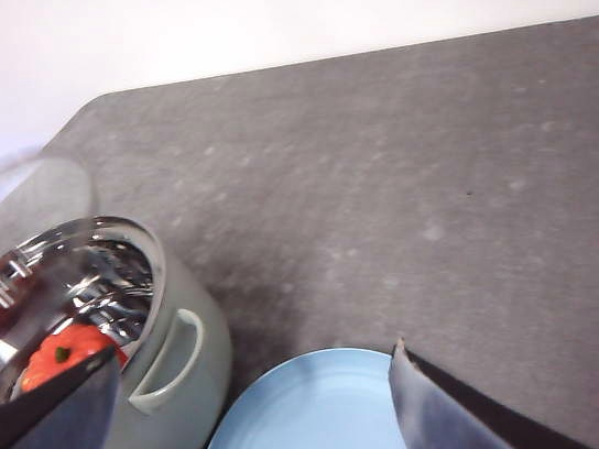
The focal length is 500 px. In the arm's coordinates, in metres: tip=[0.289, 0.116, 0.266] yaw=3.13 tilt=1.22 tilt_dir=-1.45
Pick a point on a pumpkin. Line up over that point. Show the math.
Pumpkin: at (63, 354)
Spot straight below the gripper: below the picture
Gap right in the picture ≈ -0.209 m
Gap up in the picture ≈ 0.155 m
Picture right, in the arm's axes = (cos(yaw), sin(yaw)) = (cos(3.13), sin(3.13)) = (-1.000, 0.012)
Picture up, in the arm's axes = (-sin(yaw), cos(yaw)) = (-0.012, -1.000)
Move = gap right · picture right + gap up · picture up = -0.209 · (-1.000, 0.012) + 0.155 · (-0.012, -1.000) = (0.207, -0.158) m
Goal = tip + move = (0.289, 0.116) + (0.207, -0.158) = (0.496, -0.042) m
Distance to move = √(0.207² + (-0.158)²) = 0.260 m
Lined up before moving (within 0.02 m)? 0.260 ≥ 0.02, so no
